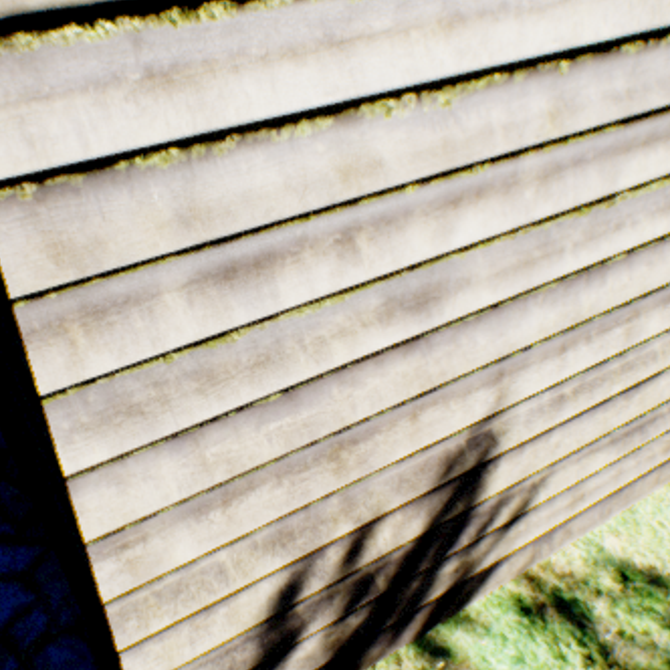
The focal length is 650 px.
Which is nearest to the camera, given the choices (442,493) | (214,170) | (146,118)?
(146,118)

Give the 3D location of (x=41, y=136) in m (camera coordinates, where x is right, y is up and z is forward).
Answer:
(-0.52, 0.35, 1.10)

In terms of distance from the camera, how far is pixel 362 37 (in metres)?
1.45

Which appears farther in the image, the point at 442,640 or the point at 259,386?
the point at 442,640

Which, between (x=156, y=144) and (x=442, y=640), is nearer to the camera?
(x=156, y=144)

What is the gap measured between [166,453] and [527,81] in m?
1.31

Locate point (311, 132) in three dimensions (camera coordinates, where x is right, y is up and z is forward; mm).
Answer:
(-64, 433, 1459)

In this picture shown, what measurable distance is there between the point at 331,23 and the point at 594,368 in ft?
6.06

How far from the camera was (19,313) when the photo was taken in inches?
46.9

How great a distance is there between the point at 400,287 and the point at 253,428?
559 millimetres

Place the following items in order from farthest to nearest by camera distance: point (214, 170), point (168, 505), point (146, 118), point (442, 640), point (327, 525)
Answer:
point (442, 640)
point (327, 525)
point (168, 505)
point (214, 170)
point (146, 118)

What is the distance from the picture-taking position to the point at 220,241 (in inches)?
56.0

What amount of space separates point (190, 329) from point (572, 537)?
8.79 ft

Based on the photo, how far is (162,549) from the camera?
1701 mm

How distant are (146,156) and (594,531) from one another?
124 inches

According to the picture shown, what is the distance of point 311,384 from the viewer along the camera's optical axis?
1792mm

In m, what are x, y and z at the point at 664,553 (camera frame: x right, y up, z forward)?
(1.57, -1.09, 3.42)

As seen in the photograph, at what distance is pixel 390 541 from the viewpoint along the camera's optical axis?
2.41 metres

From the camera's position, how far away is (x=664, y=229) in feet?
8.44

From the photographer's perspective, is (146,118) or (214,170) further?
(214,170)

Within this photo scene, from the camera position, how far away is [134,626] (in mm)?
1758

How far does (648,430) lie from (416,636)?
4.86 feet

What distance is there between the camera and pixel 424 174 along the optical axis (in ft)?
5.66
